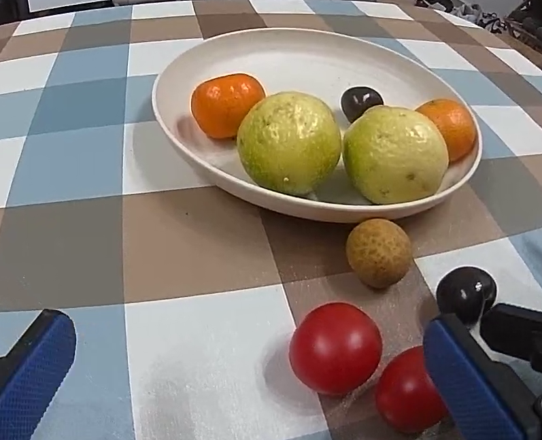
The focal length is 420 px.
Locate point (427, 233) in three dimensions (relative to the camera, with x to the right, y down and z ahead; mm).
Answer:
(80, 8, 203)

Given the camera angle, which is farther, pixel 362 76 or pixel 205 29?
pixel 205 29

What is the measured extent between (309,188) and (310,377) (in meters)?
0.086

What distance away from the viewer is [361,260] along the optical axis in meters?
0.165

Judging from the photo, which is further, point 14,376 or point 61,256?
point 61,256

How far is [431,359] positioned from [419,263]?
8.8cm

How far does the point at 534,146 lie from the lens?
0.904 ft

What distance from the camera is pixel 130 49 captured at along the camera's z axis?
31.6 centimetres

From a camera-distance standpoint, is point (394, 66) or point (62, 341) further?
point (394, 66)

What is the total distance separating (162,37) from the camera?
0.339m

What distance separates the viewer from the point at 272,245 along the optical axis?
0.190m

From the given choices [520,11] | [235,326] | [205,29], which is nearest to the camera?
[235,326]

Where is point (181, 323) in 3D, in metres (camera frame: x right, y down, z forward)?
(-0.035, 0.041, 0.158)

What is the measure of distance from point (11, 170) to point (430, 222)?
0.234m

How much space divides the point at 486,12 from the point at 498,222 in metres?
2.145

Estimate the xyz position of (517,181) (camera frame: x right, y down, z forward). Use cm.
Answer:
(16.4, -2.3, 24.2)

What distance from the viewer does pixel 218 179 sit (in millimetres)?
179

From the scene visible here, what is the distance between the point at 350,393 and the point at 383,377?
0.66 inches

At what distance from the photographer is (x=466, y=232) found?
206 mm

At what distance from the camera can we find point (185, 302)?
0.540 ft

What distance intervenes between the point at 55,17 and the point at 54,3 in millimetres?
1253

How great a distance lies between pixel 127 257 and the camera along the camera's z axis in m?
0.176

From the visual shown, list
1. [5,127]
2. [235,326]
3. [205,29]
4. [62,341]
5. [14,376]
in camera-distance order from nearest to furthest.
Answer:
[14,376] → [62,341] → [235,326] → [5,127] → [205,29]
